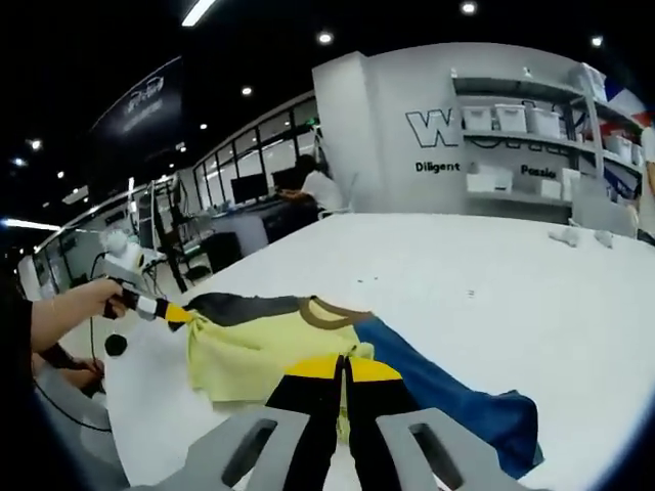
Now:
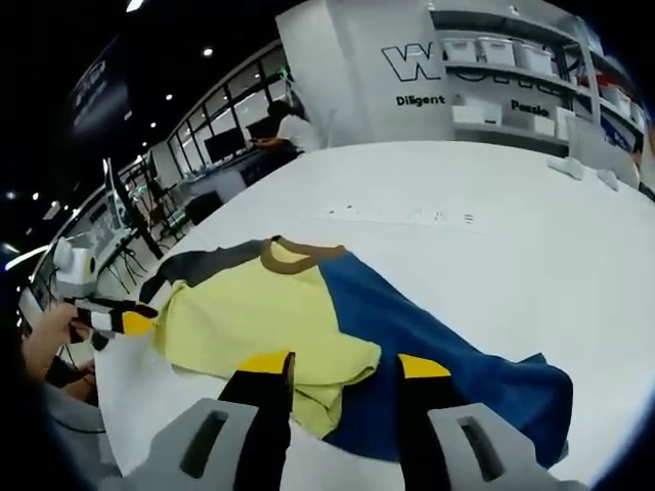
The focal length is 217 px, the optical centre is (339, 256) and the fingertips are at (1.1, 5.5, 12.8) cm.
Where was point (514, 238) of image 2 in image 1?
[510, 307]
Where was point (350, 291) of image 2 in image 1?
[379, 346]
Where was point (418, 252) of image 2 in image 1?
[432, 319]
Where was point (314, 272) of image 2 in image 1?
[349, 330]
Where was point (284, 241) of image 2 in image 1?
[320, 302]
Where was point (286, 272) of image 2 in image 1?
[323, 327]
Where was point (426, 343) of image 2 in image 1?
[430, 382]
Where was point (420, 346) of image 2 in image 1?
[425, 385]
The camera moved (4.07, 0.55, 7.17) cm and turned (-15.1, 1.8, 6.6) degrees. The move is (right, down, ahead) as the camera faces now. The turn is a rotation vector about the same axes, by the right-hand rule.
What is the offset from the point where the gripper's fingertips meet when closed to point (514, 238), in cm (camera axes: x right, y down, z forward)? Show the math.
Match in image 1: (510, 307)
Lens distortion: too large to triangulate
Depth ≈ 21.7 cm
Right of the camera ≈ 23.1 cm
Down from the camera ≈ -2.4 cm
From the fingertips = (right, down, depth) − fingertips = (23.1, -2.4, 21.7) − (1.1, 5.5, 12.8) = (22.0, -7.9, 8.9) cm
Between the fingers? no
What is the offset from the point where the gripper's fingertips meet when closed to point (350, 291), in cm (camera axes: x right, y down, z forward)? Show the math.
Match in image 1: (379, 346)
Lens distortion: too large to triangulate
Depth ≈ 21.6 cm
Right of the camera = (x − centre x) × depth / focal length = (350 − 339) × 21.6 / 217 = 1.1 cm
Down from the camera = (y − centre y) × depth / focal length = (291 − 256) × 21.6 / 217 = 3.5 cm
From the fingertips = (right, down, depth) − fingertips = (1.1, 3.5, 21.6) − (1.1, 5.5, 12.8) = (0.0, -2.0, 8.8) cm
Between the fingers? no
